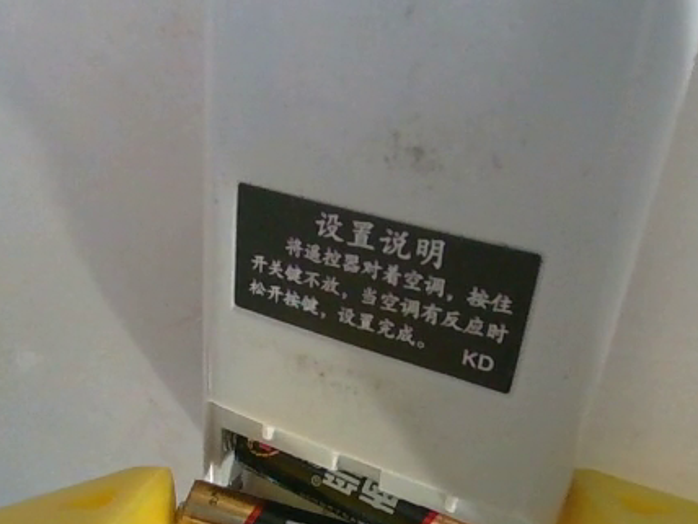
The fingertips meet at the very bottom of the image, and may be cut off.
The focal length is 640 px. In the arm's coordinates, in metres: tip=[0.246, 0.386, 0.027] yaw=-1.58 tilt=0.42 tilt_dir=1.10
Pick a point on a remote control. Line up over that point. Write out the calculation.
Remote control: at (442, 92)
Where the gripper would land: (366, 500)
Error right in the picture ≈ 0.011 m
Error up in the picture ≈ 0.058 m
Picture right, in the arm's axes = (cos(yaw), sin(yaw)) = (cos(-1.58), sin(-1.58)) = (-0.009, -1.000)
Picture up, in the arm's axes = (-sin(yaw), cos(yaw)) = (1.000, -0.009)
Move = error right * picture right + error up * picture up = 0.011 * (-0.009, -1.000) + 0.058 * (1.000, -0.009) = (0.058, -0.012) m
Target = tip + move = (0.246, 0.386) + (0.058, -0.012) = (0.304, 0.374) m
Distance to move = sqrt(0.058^2 + (-0.012)^2) = 0.059 m
Lined up before the move (within 0.02 m)? 0.059 >= 0.02, so no
